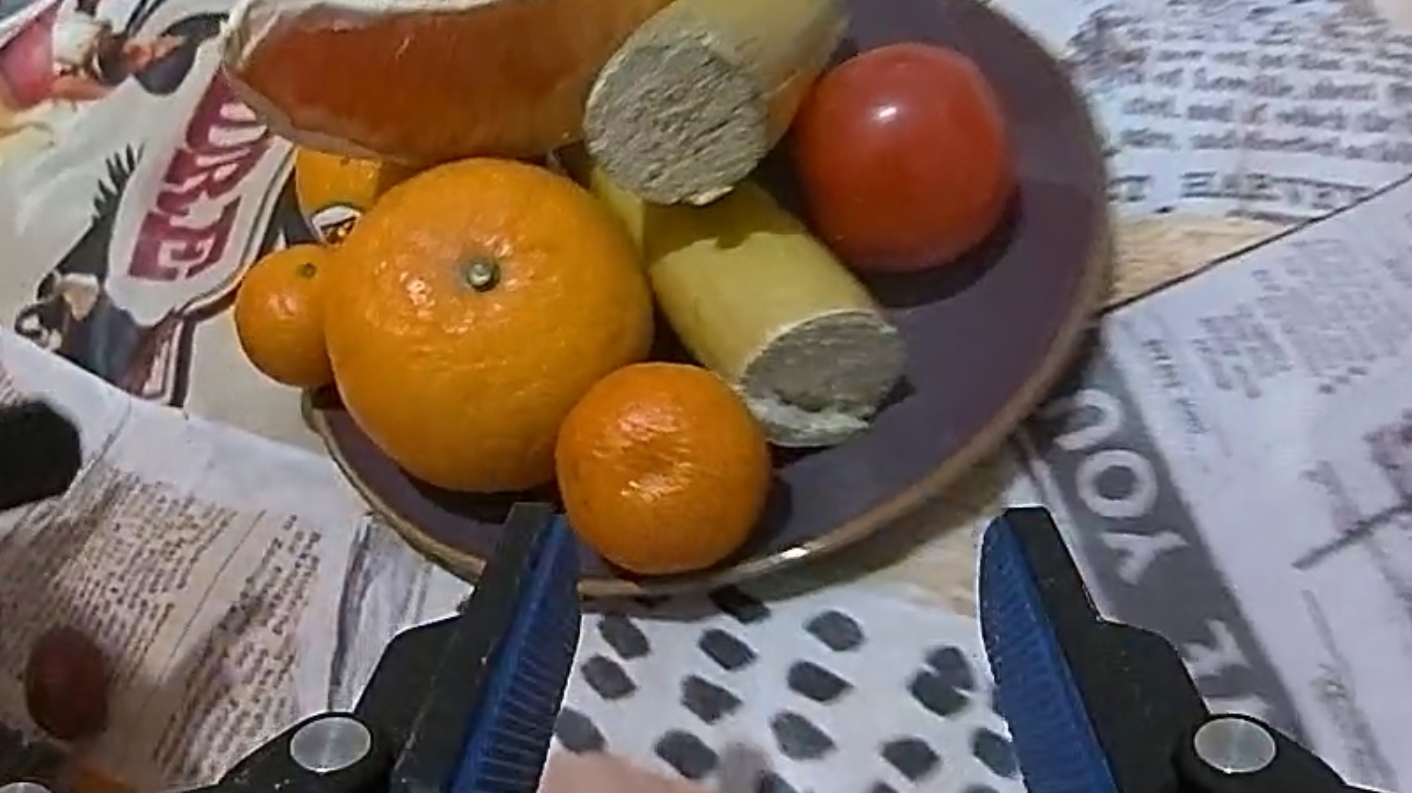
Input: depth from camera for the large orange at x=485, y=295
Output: 193 millimetres
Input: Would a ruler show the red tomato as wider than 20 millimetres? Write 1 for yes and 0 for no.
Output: 1
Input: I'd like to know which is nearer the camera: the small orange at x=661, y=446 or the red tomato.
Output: The small orange
